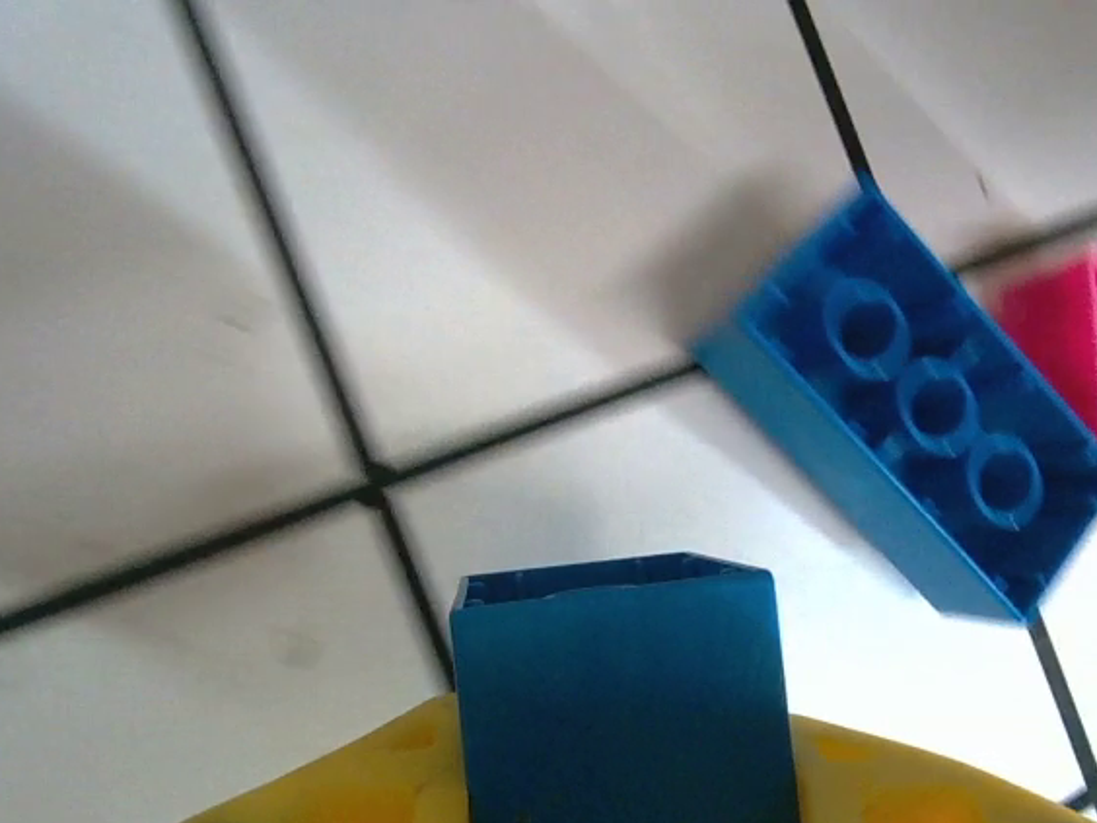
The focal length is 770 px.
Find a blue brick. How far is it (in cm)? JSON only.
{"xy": [601, 748], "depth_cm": 4.4}
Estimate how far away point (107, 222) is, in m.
0.11
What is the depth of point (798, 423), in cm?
11.4
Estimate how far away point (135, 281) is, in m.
0.11
